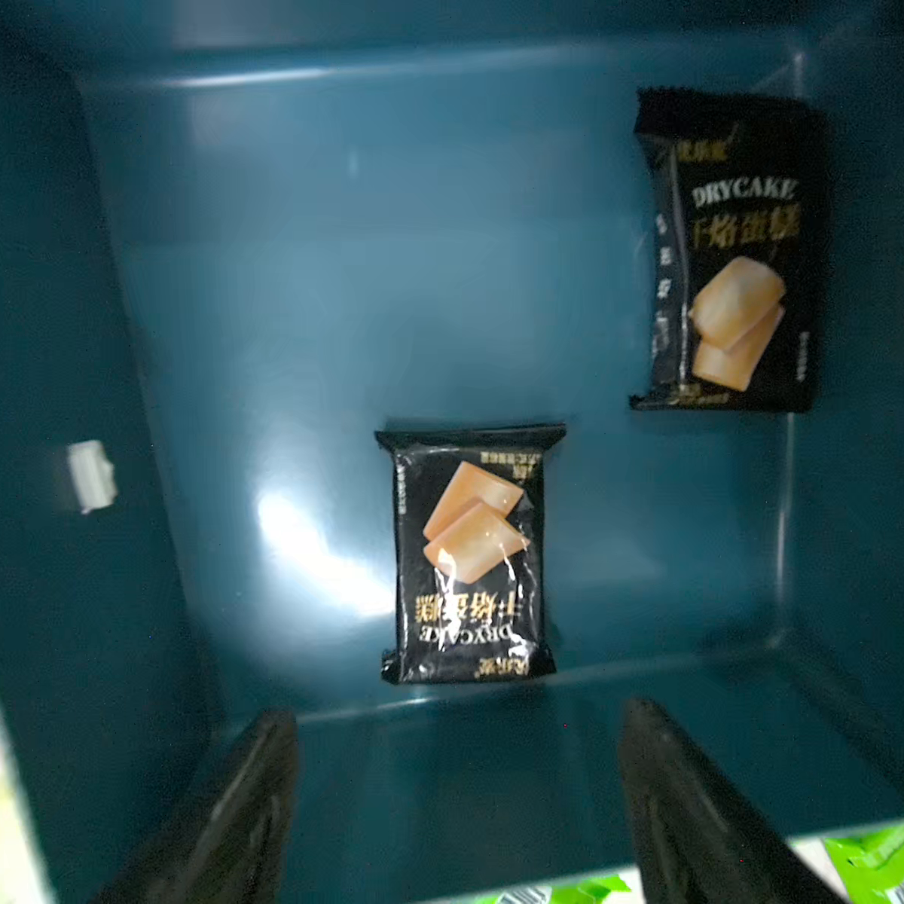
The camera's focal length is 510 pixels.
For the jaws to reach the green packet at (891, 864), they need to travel 16 centimeters to the right, 13 centimeters down and 4 centimeters forward.
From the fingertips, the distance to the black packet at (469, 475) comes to 6 centimeters.
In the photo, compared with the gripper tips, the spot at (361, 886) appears lower.
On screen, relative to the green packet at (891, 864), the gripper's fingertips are higher.
